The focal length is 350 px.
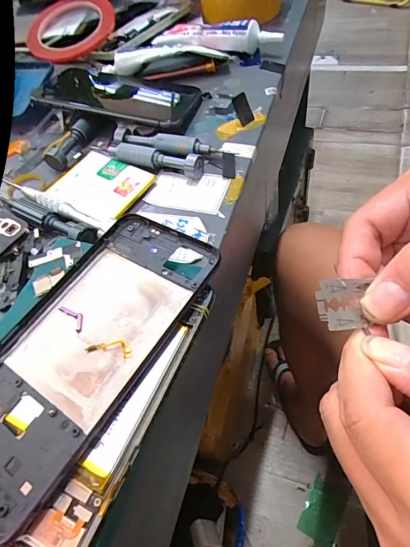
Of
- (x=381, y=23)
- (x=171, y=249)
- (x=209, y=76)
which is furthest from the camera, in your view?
(x=381, y=23)

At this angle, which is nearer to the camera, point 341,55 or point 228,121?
point 228,121

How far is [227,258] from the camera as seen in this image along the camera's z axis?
59.1 cm

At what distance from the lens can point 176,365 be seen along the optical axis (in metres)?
0.169

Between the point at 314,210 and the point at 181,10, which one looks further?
the point at 314,210

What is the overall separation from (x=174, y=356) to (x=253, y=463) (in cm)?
74.0

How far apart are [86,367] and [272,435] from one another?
762mm

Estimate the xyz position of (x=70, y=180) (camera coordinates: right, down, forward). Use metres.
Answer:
(-0.108, -0.075, 0.285)

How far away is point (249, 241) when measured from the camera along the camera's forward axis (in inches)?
22.49

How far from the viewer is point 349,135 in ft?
4.611

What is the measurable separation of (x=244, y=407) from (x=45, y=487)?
78.1cm

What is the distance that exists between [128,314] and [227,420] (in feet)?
2.448

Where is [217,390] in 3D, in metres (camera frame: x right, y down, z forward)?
(0.022, 0.203, 0.611)

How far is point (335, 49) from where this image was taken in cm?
188.7

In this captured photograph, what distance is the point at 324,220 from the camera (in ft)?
3.876

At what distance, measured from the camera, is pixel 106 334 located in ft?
0.584

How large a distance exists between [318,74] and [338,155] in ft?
1.990

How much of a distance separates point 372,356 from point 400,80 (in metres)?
1.851

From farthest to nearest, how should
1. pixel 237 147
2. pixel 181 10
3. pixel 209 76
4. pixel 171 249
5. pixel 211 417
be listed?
pixel 211 417 > pixel 181 10 > pixel 209 76 > pixel 237 147 > pixel 171 249

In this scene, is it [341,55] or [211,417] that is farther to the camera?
[341,55]

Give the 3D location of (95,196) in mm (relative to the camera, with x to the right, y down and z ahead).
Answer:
(-83, -58, 269)

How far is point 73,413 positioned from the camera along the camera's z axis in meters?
0.157

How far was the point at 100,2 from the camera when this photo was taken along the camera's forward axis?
421mm
